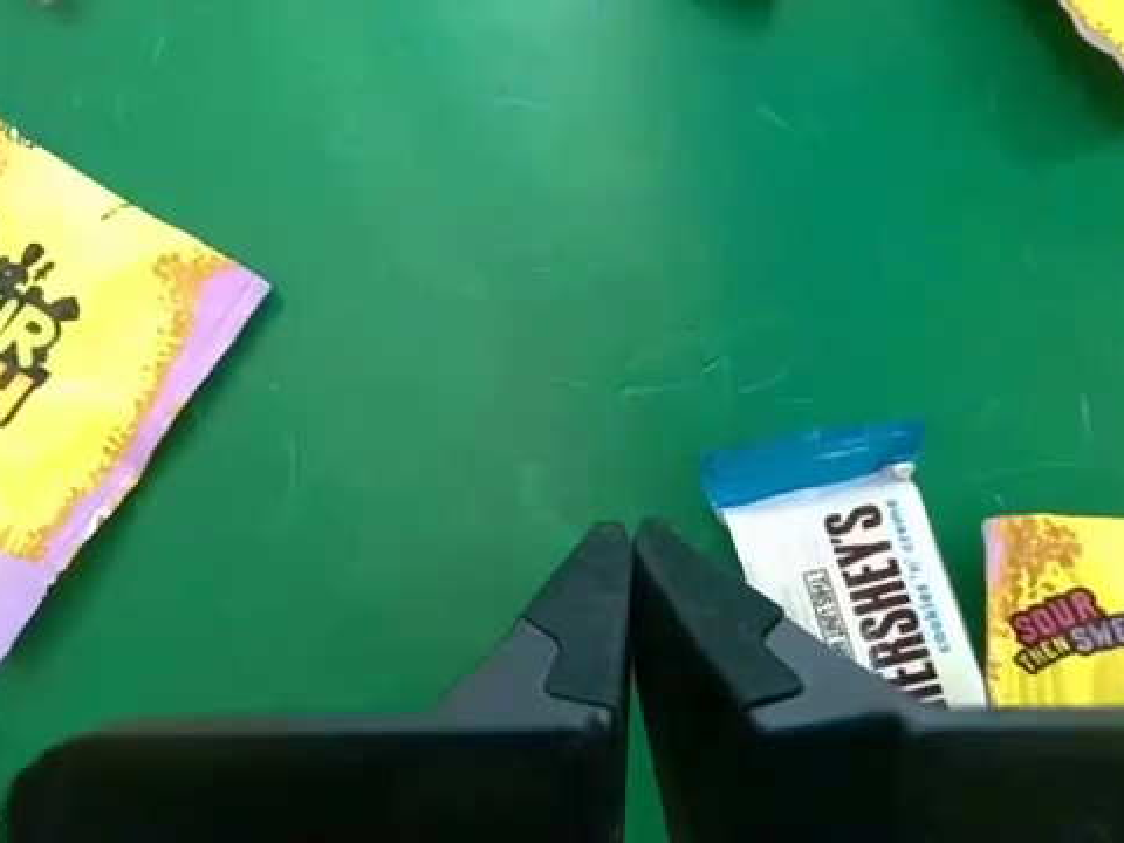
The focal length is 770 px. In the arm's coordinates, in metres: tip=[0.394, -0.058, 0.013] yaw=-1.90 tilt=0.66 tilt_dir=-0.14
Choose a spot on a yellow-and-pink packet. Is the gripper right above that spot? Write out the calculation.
Yellow-and-pink packet: at (1, 375)
Where the gripper would land: (644, 568)
Gap right in the picture ≈ -0.122 m
Gap up in the picture ≈ 0.036 m
Picture right, in the arm's axes = (cos(yaw), sin(yaw)) = (cos(-1.90), sin(-1.90)) = (-0.323, -0.946)
Picture up, in the arm's axes = (-sin(yaw), cos(yaw)) = (0.946, -0.323)
Move = gap right × picture right + gap up × picture up = -0.122 × (-0.323, -0.946) + 0.036 × (0.946, -0.323) = (0.073, 0.104) m
Target = tip + move = (0.394, -0.058) + (0.073, 0.104) = (0.467, 0.046) m
Length of the move = √(0.073² + 0.104²) = 0.127 m
Lined up (within 0.02 m)? 0.127 ≥ 0.02, so no
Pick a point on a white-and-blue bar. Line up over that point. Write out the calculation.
White-and-blue bar: at (851, 574)
Where the gripper would land: (644, 568)
Gap right in the picture ≈ 0.031 m
Gap up in the picture ≈ -0.002 m
Picture right, in the arm's axes = (cos(yaw), sin(yaw)) = (cos(-1.90), sin(-1.90)) = (-0.323, -0.946)
Picture up, in the arm's axes = (-sin(yaw), cos(yaw)) = (0.946, -0.323)
Move = gap right × picture right + gap up × picture up = 0.031 × (-0.323, -0.946) + (-0.002) × (0.946, -0.323) = (-0.012, -0.029) m
Target = tip + move = (0.394, -0.058) + (-0.012, -0.029) = (0.382, -0.087) m
Length of the move = √((-0.012)² + (-0.029)²) = 0.031 m
Lined up already (within 0.02 m)? 0.031 ≥ 0.02, so no
